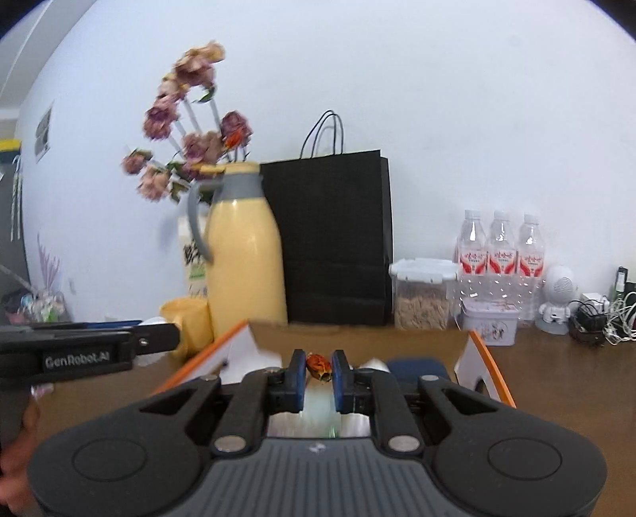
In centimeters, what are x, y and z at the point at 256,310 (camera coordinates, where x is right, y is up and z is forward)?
(-10.2, -3.7, 47.2)

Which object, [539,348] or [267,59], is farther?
[267,59]

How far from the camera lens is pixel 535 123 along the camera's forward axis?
1.364 feet

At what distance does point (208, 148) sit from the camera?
0.474m

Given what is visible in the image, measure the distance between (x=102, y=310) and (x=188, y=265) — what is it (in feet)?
3.021

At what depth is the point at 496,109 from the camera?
17.42 inches

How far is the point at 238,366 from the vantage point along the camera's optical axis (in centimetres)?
37.9

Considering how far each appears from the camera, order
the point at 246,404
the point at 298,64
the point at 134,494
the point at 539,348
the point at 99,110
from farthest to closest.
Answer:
the point at 99,110, the point at 298,64, the point at 539,348, the point at 246,404, the point at 134,494

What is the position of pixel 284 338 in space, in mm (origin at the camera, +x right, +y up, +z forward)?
(-50, -73, 421)

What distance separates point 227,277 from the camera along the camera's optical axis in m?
0.454

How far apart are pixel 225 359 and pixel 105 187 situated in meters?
1.037

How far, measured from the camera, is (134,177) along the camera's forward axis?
83.2 centimetres

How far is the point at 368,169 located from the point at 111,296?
115.7cm

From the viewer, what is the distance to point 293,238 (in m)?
0.566

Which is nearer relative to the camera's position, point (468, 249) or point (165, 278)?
point (468, 249)

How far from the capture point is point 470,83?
0.444 metres

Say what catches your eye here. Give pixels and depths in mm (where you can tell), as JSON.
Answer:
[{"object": "small orange-red wrapped candy", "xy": [319, 365]}, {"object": "dark blue pouch", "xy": [413, 368], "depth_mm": 280}, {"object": "tin", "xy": [491, 320], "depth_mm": 439}, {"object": "black paper bag", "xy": [330, 239], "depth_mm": 535}, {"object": "seed jar", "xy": [422, 294], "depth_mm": 477}]

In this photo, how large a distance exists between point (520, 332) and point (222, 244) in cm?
56.5
